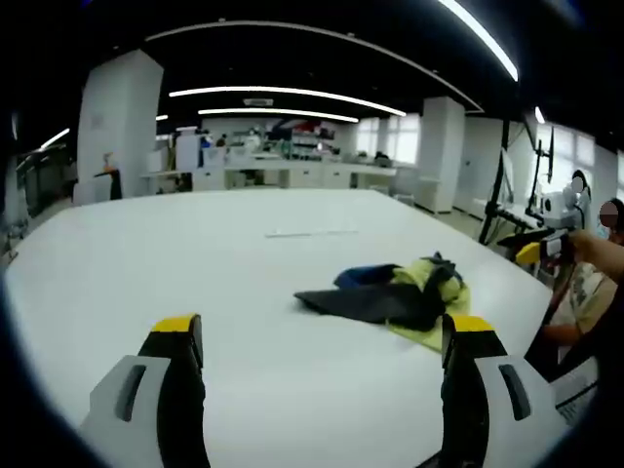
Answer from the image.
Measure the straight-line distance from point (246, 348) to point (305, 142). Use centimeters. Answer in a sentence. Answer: A straight line from point (246, 348) to point (305, 142) would be 648.3 centimetres long.
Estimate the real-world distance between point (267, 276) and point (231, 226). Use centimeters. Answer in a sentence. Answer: The vector from point (267, 276) to point (231, 226) has a length of 28.3 centimetres.
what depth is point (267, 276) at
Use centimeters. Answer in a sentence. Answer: From where the picture was taken, point (267, 276) is about 38.2 centimetres away.
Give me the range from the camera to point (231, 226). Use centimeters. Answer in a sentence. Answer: From the look of it, point (231, 226) is 58.8 centimetres from the camera.
